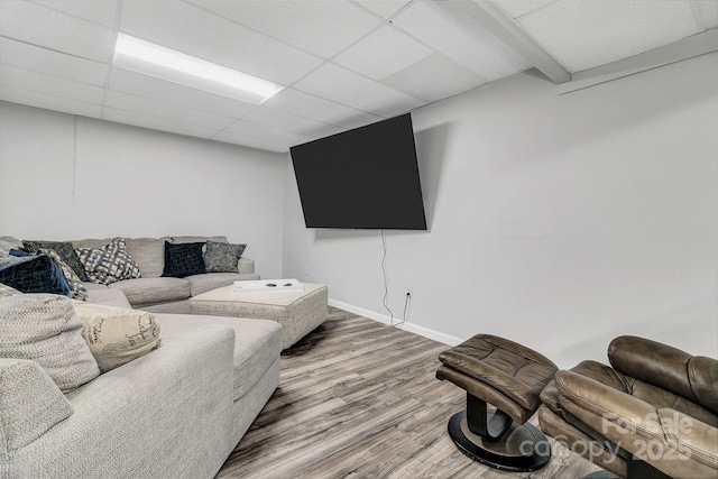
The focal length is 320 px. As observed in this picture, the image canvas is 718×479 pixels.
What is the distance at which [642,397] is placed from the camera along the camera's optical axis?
4.66ft

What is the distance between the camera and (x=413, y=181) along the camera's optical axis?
3.18 metres

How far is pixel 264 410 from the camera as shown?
1995 millimetres

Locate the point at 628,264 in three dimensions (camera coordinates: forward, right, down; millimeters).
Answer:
(2111, 1764, 161)

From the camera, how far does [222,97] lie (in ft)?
10.5

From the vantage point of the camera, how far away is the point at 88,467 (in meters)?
0.83

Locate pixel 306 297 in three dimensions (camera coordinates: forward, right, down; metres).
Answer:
(3.06, -0.50, 0.55)

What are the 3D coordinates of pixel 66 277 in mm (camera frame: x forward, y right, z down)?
(2416, -2187, 285)

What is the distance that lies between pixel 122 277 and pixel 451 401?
12.0 ft

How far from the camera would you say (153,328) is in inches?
47.7

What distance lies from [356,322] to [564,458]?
2.44 m

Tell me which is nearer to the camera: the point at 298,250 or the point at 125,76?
the point at 125,76

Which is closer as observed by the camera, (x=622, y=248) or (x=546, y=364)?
(x=546, y=364)

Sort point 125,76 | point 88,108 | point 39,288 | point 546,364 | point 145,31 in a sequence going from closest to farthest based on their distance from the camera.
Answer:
point 39,288, point 546,364, point 145,31, point 125,76, point 88,108

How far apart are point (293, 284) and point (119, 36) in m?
2.45

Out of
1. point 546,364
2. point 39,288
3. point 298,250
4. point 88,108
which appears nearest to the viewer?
point 39,288

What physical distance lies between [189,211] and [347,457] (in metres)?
4.30

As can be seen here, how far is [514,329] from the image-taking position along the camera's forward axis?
2.67 meters

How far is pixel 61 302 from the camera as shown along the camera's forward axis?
3.10 ft

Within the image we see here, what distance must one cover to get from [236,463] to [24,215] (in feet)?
13.3

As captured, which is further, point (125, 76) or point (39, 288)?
point (125, 76)

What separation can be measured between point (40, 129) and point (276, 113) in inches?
108

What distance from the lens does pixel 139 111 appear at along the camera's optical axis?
12.0 feet
